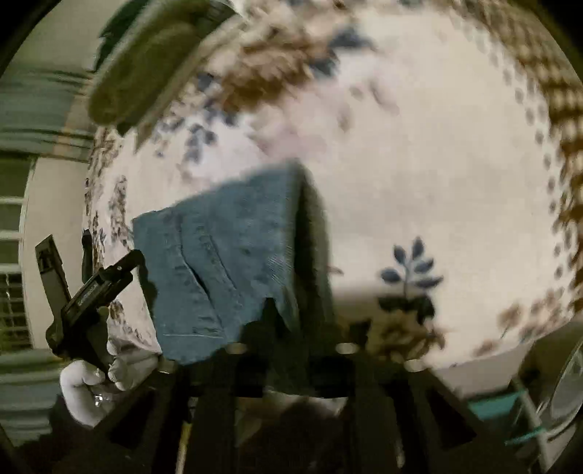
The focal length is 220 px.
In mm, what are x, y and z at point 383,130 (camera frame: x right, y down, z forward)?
(95, -121, 191)

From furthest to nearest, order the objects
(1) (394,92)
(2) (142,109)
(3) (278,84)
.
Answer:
(2) (142,109) > (3) (278,84) > (1) (394,92)

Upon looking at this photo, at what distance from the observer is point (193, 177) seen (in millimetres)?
338

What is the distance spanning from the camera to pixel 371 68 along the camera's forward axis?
7.27 inches

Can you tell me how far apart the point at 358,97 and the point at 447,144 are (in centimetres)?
10.8

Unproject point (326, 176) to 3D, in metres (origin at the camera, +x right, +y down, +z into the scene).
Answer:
(0.038, -0.077, 0.225)

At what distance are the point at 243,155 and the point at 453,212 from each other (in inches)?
10.17

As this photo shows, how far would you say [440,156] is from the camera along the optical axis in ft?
0.548

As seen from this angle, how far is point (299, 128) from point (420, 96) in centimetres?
14.6

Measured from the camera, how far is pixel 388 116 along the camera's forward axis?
18.7cm

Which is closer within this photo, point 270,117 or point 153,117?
point 270,117

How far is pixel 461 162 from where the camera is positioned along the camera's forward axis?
0.515 feet

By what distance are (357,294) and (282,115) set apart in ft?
0.749

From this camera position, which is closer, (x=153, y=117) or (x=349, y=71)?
(x=349, y=71)

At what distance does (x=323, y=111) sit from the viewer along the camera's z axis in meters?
0.218

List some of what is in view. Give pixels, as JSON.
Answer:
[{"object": "pants", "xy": [226, 255]}]

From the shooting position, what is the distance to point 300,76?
8.92 inches

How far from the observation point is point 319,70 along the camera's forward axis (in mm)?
212
